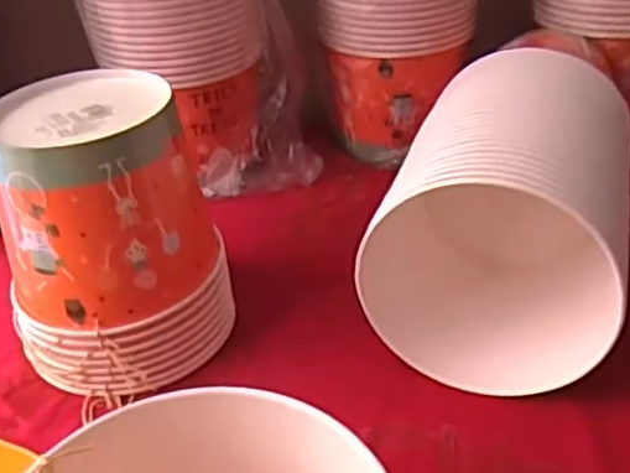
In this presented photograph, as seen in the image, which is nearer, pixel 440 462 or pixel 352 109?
pixel 440 462

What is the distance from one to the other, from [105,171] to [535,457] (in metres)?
0.323

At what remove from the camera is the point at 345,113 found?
0.797 meters

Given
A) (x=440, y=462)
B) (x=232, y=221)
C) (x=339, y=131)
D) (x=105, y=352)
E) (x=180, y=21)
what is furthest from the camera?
(x=339, y=131)

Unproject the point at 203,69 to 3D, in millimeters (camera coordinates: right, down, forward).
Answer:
(-106, -159, 692)

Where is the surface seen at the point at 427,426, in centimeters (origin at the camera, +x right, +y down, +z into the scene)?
(7.4, 12.4, 48.1)

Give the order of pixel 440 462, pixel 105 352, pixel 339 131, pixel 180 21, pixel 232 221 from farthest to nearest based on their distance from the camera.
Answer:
pixel 339 131 → pixel 232 221 → pixel 180 21 → pixel 105 352 → pixel 440 462

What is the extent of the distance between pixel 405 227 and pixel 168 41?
10.91 inches

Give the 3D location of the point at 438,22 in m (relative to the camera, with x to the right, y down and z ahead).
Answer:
(0.118, -0.204, 0.703)

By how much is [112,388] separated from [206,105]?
0.304 metres

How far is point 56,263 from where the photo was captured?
476 millimetres

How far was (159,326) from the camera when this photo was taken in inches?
20.03

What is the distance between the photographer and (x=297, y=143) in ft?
2.537

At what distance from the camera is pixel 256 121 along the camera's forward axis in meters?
0.738

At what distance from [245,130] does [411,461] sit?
1.299 ft

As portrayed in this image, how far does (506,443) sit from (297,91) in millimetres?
409

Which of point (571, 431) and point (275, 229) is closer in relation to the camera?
point (571, 431)

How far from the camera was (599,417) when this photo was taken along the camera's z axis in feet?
1.605

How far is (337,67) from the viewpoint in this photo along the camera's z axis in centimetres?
75.5

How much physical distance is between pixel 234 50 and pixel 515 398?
0.412 metres

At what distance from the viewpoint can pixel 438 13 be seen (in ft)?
2.287

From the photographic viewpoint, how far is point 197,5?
2.168 ft
